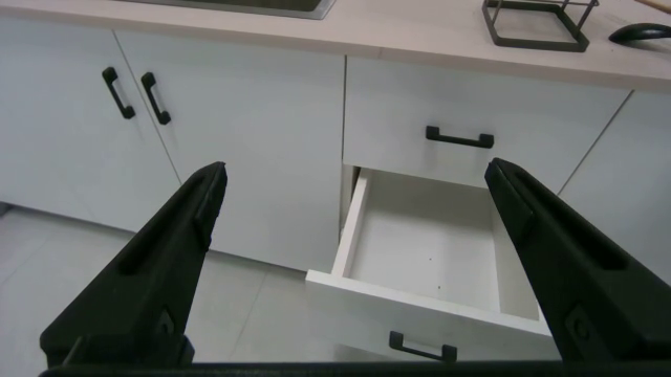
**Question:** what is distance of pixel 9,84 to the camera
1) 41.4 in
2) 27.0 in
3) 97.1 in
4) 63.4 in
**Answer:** 2)

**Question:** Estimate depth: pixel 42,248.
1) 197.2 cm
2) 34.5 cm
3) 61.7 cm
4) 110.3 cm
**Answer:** 4)

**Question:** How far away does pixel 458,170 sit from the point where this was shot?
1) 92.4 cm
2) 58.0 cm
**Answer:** 2)

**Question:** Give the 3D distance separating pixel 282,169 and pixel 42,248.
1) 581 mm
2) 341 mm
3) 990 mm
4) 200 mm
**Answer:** 3)

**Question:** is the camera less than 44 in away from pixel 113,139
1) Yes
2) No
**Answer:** 1)

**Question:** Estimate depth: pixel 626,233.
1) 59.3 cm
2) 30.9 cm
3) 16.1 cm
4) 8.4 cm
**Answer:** 1)

